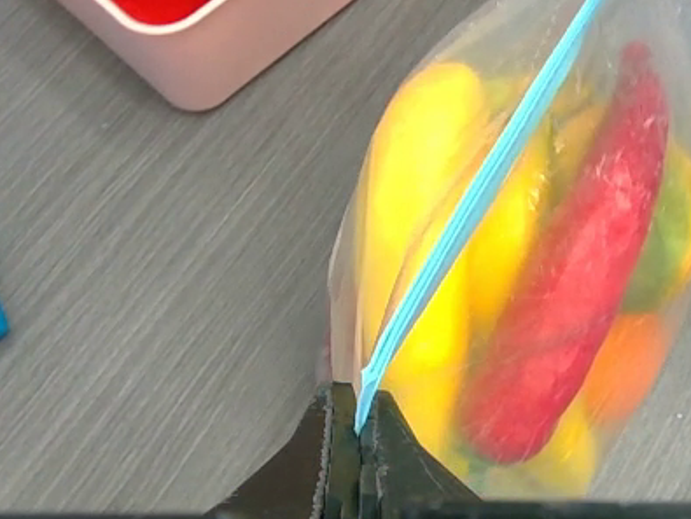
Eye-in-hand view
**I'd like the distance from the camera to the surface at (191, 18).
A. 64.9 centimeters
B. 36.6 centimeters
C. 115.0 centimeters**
B

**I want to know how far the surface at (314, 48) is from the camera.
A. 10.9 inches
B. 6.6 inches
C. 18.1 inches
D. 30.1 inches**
C

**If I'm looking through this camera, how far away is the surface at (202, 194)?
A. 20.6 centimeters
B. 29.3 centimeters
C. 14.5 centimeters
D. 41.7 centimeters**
D

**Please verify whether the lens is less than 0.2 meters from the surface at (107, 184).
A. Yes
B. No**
B

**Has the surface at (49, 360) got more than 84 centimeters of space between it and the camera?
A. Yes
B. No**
B

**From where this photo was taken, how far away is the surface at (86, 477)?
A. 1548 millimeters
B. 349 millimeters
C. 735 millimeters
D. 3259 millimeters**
B

